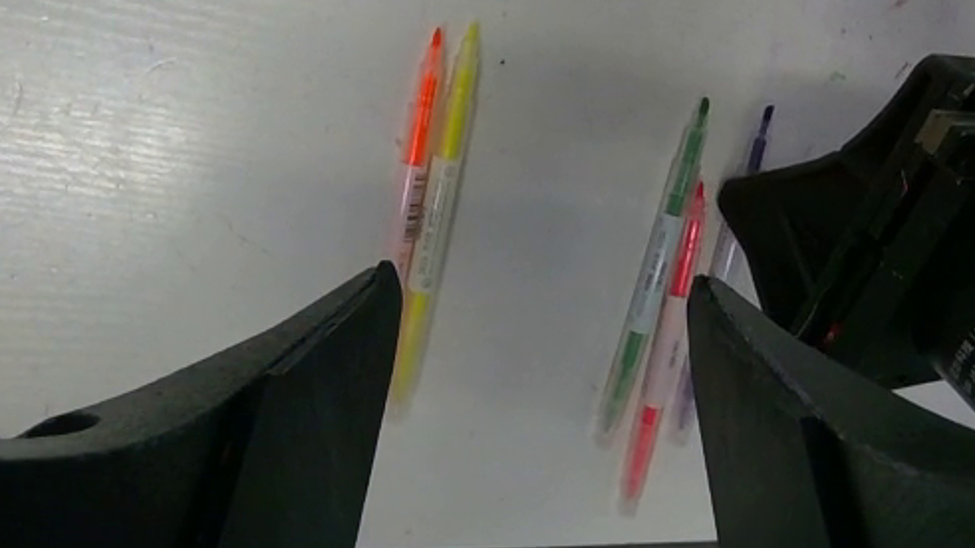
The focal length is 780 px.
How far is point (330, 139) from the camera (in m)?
0.255
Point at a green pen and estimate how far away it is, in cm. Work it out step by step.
Location: (666, 233)
Opposite edges: (606, 437), (706, 98)
Size in pixels = sqrt((706 - 606)^2 + (437 - 98)^2) = 353 px
Physical size ≈ 14.4 cm
Distance from the camera = focal length * physical size / size in pixels = 780 * 14.4 / 353 = 31.8 cm
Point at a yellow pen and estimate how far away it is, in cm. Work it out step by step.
Location: (459, 112)
Opposite edges: (399, 407), (474, 23)
Size in pixels = sqrt((474 - 399)^2 + (407 - 23)^2) = 391 px
Physical size ≈ 14.3 cm
Distance from the camera = focal length * physical size / size in pixels = 780 * 14.3 / 391 = 28.5 cm
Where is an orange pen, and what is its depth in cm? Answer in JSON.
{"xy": [414, 161], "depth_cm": 26.0}
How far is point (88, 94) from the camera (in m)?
0.231
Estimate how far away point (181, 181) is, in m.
0.246
